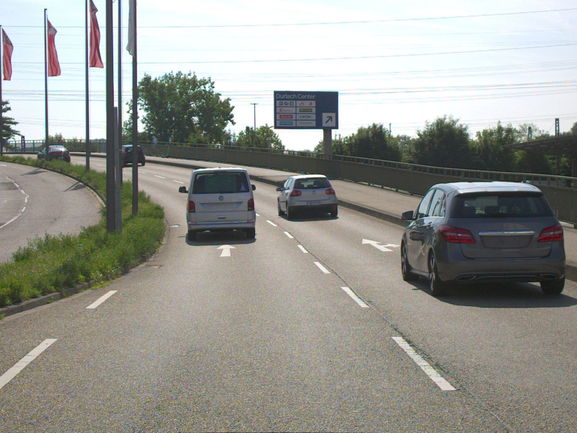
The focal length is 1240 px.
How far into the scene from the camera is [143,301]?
1477 cm

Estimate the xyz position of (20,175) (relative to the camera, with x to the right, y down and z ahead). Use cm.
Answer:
(-1479, -226, 6777)

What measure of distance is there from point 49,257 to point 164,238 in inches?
380

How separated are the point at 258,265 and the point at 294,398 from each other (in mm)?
12276

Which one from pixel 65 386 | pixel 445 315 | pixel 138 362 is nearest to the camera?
pixel 65 386

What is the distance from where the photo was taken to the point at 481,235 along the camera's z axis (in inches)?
611

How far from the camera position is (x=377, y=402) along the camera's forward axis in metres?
8.46

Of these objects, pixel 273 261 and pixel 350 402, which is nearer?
pixel 350 402

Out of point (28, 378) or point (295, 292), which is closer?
point (28, 378)

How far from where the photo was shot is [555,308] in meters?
14.1

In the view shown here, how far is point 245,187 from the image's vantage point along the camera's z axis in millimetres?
32280

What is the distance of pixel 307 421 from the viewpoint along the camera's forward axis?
784 cm

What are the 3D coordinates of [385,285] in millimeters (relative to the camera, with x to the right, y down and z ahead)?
(1326, 941, 16921)

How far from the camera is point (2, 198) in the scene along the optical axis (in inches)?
2040

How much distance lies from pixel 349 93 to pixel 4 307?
2102 inches

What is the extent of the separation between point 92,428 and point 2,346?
11.6ft

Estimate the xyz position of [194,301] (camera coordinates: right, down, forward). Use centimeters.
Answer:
(-113, 101, 1487)

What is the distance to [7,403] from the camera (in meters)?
8.32

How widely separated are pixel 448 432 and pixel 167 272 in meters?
12.2

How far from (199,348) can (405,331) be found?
2.26 m

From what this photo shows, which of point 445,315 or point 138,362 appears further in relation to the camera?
point 445,315

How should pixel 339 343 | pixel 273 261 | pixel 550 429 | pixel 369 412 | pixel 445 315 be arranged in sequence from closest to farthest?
pixel 550 429, pixel 369 412, pixel 339 343, pixel 445 315, pixel 273 261

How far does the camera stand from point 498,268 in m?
15.5
